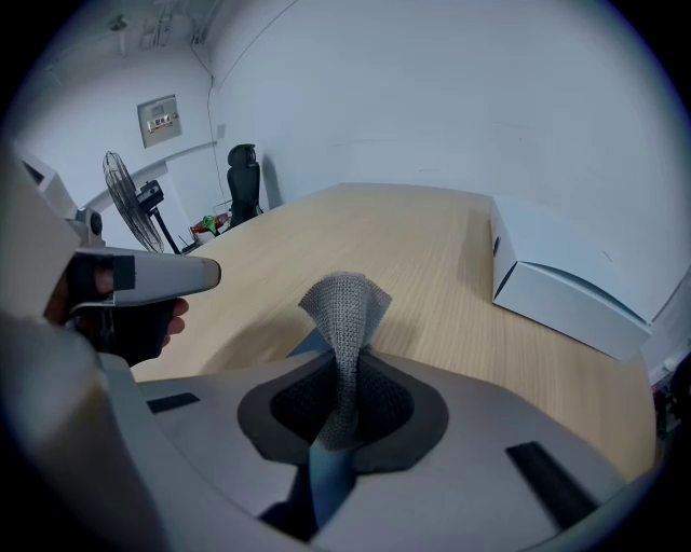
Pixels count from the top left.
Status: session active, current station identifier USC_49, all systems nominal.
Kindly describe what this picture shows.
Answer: The picture shows a wide-angle view of a gripper holding a piece of grey textured material above a light wooden surface, in a room with pale walls.
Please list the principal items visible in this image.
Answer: A wooden-topped table, a white box, a piece of grey mesh-like fabric held in a gripper, a fan, a black chair and another gripper-like device held in a hand are visible.
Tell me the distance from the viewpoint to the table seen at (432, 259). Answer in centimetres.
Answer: 22.2 cm
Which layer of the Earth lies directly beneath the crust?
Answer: The mantle lies directly beneath the Earth's crust.
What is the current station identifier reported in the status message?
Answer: USC_49
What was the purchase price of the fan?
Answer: The price of the fan cannot be determined from the photograph.
